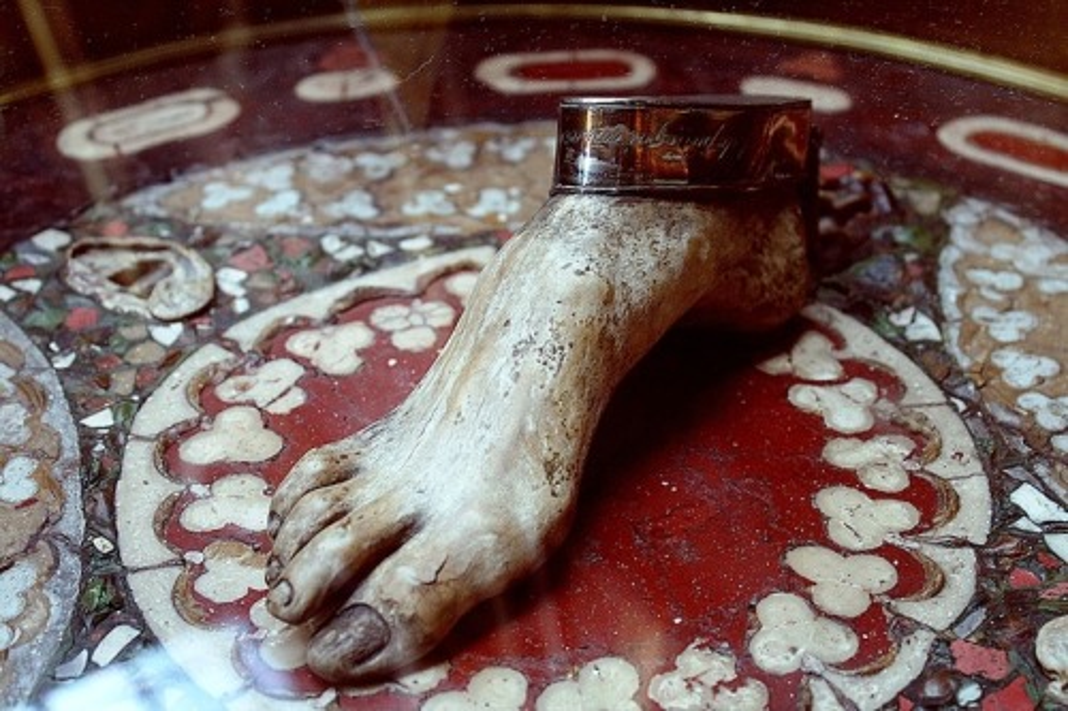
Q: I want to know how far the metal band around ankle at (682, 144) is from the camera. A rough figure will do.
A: 60 centimetres.
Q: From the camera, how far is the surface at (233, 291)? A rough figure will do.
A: 71 centimetres.
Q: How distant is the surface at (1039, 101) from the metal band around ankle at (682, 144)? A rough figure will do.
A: 18 centimetres.
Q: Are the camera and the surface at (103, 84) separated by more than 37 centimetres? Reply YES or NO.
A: YES.
